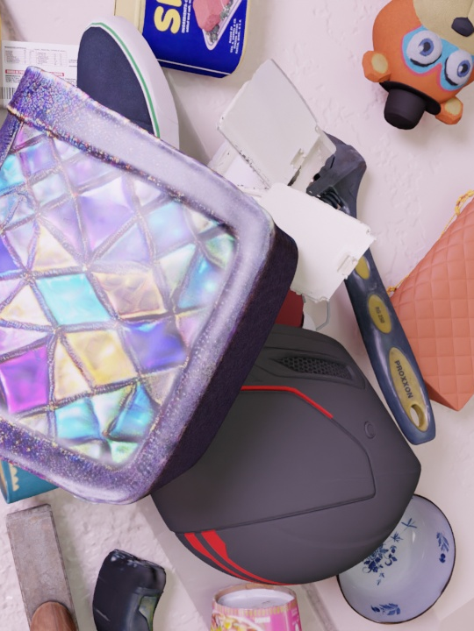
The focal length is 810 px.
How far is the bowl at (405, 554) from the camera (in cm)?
70.5
